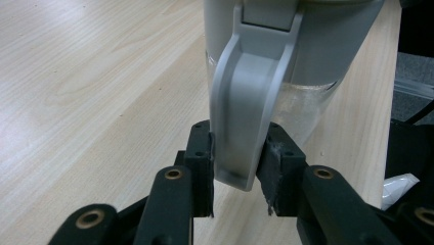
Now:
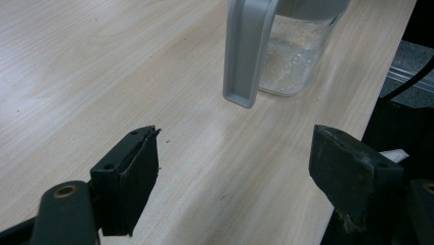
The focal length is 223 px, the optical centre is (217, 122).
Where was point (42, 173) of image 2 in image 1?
out of view
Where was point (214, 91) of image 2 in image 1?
hidden
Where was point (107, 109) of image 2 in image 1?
[69, 195]
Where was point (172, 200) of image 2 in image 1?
out of view
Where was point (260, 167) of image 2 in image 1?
out of view
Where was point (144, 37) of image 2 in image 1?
[113, 90]
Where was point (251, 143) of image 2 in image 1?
[252, 225]
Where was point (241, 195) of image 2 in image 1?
out of view
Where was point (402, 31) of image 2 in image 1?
[394, 59]
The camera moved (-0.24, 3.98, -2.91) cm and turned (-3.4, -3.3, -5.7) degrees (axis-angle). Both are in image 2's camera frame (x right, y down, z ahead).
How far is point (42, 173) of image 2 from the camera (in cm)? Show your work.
Match in image 1: out of view, so can't triangulate
Depth: about 15.0 cm
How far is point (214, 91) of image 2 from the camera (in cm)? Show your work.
Match in image 1: hidden, so can't triangulate
Depth: about 18.9 cm
